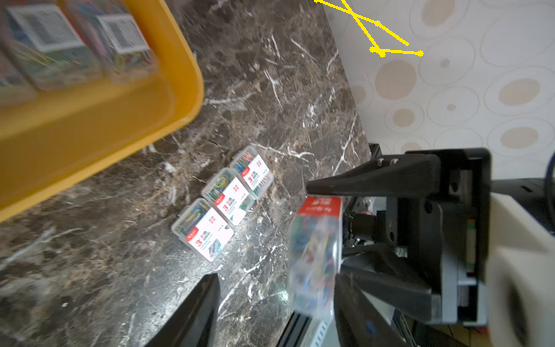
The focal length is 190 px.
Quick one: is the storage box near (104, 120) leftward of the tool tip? yes
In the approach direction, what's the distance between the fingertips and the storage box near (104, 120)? 5.7 in
